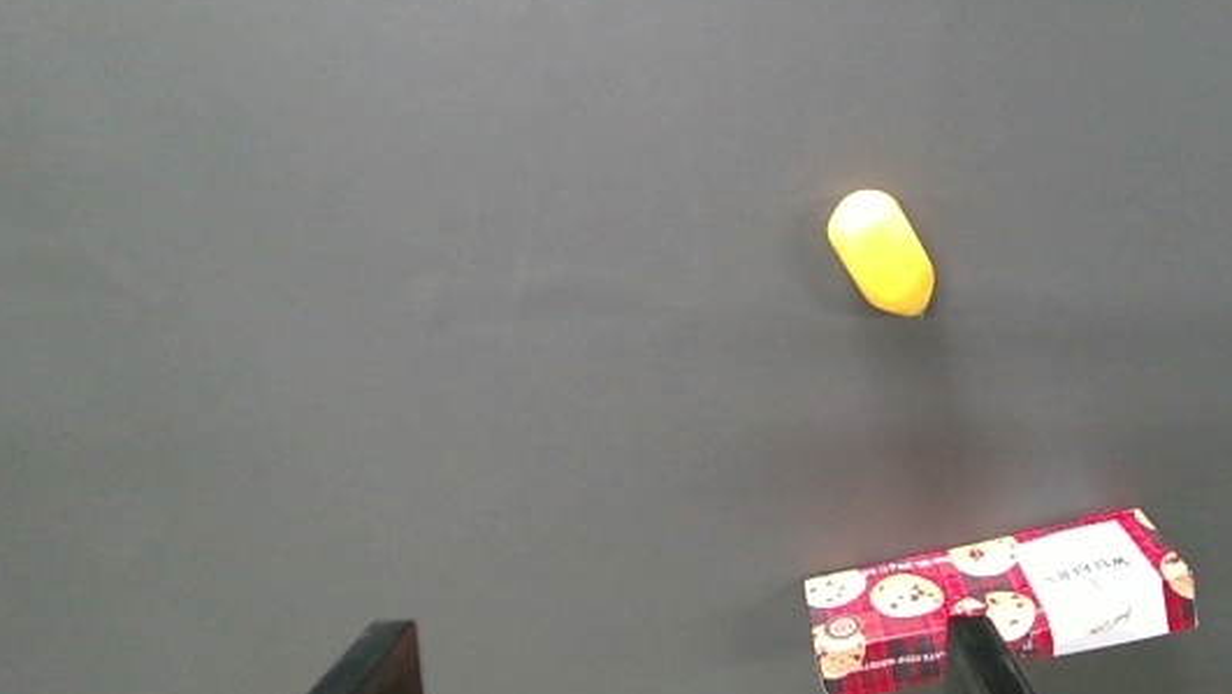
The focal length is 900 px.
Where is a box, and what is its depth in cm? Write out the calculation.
Location: (1084, 586)
Edge pixels: (813, 641), (1184, 563)
Size in pixels = √((1184 - 813)² + (641 - 563)²) = 379 px
True size ≈ 23.7 cm
Depth = focal length × true size / size in pixels = 900 × 23.7 / 379 = 56.3 cm
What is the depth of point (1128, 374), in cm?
60.7
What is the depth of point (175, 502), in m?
0.629
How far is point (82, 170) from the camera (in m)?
0.580
